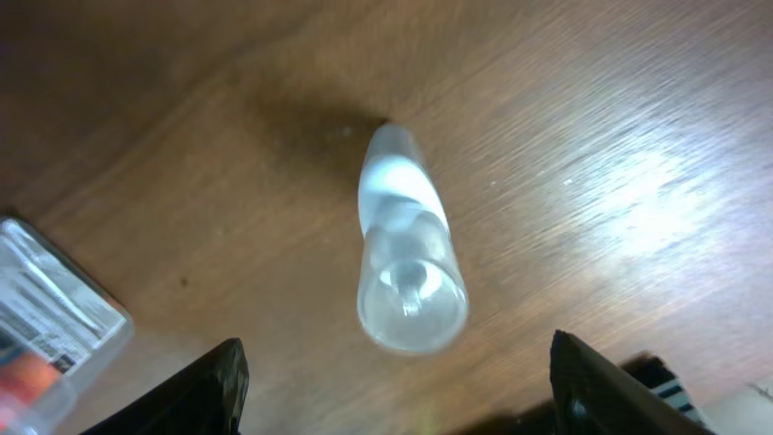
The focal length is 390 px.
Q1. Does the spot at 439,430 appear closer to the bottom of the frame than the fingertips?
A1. Yes.

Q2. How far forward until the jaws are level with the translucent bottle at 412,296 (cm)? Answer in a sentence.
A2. To be level with the translucent bottle at 412,296, the gripper must still advance 3.2 cm.

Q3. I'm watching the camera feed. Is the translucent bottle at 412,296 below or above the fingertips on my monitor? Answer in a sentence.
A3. The translucent bottle at 412,296 appears above the fingertips in the camera image.

